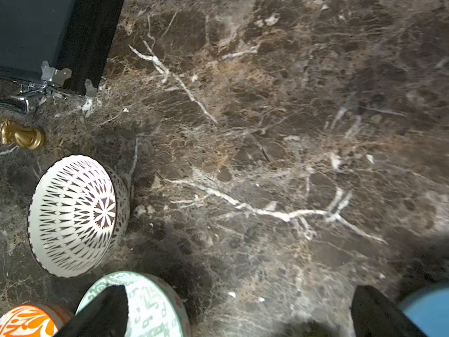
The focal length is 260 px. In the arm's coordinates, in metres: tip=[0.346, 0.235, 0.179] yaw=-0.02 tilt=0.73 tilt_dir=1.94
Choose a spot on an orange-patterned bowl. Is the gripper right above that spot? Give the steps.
Orange-patterned bowl: at (28, 325)
Going straight down, the gripper lands at: (293, 240)
Offset right in the picture ≈ -0.285 m
Offset up in the picture ≈ -0.092 m
Picture right, in the arm's axes = (cos(yaw), sin(yaw)) = (cos(-0.02), sin(-0.02)) = (1.000, -0.020)
Picture up, in the arm's axes = (-sin(yaw), cos(yaw)) = (0.020, 1.000)
Move = offset right × picture right + offset up × picture up = -0.285 × (1.000, -0.020) + (-0.092) × (0.020, 1.000) = (-0.287, -0.086) m
New position = tip + move = (0.346, 0.235) + (-0.287, -0.086) = (0.059, 0.149) m
Length of the move = √((-0.287)² + (-0.086)²) = 0.300 m
Lined up (within 0.02 m)? 0.300 ≥ 0.02, so no
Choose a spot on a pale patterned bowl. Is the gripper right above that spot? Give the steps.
Pale patterned bowl: at (79, 213)
Going straight down, the gripper lands at: (293, 240)
Offset right in the picture ≈ -0.224 m
Offset up in the picture ≈ 0.021 m
Picture right, in the arm's axes = (cos(yaw), sin(yaw)) = (cos(-0.02), sin(-0.02)) = (1.000, -0.020)
Picture up, in the arm's axes = (-sin(yaw), cos(yaw)) = (0.020, 1.000)
Move = offset right × picture right + offset up × picture up = -0.224 × (1.000, -0.020) + 0.021 × (0.020, 1.000) = (-0.224, 0.025) m
New position = tip + move = (0.346, 0.235) + (-0.224, 0.025) = (0.122, 0.260) m
Length of the move = √((-0.224)² + 0.025²) = 0.225 m
Lined up (within 0.02 m)? 0.225 ≥ 0.02, so no
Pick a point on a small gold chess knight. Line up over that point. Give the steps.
Small gold chess knight: at (28, 137)
Going straight down, the gripper lands at: (293, 240)
Offset right in the picture ≈ -0.340 m
Offset up in the picture ≈ 0.110 m
Picture right, in the arm's axes = (cos(yaw), sin(yaw)) = (cos(-0.02), sin(-0.02)) = (1.000, -0.020)
Picture up, in the arm's axes = (-sin(yaw), cos(yaw)) = (0.020, 1.000)
Move = offset right × picture right + offset up × picture up = -0.340 × (1.000, -0.020) + 0.110 × (0.020, 1.000) = (-0.338, 0.117) m
New position = tip + move = (0.346, 0.235) + (-0.338, 0.117) = (0.008, 0.352) m
Length of the move = √((-0.338)² + 0.117²) = 0.358 m
Already lined up (within 0.02 m)? 0.358 ≥ 0.02, so no
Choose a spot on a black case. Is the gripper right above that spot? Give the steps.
Black case: at (28, 7)
Going straight down, the gripper lands at: (293, 240)
Offset right in the picture ≈ -0.304 m
Offset up in the picture ≈ 0.251 m
Picture right, in the arm's axes = (cos(yaw), sin(yaw)) = (cos(-0.02), sin(-0.02)) = (1.000, -0.020)
Picture up, in the arm's axes = (-sin(yaw), cos(yaw)) = (0.020, 1.000)
Move = offset right × picture right + offset up × picture up = -0.304 × (1.000, -0.020) + 0.251 × (0.020, 1.000) = (-0.299, 0.257) m
New position = tip + move = (0.346, 0.235) + (-0.299, 0.257) = (0.047, 0.492) m
Length of the move = √((-0.299)² + 0.257²) = 0.394 m
Lined up (within 0.02 m)? 0.394 ≥ 0.02, so no
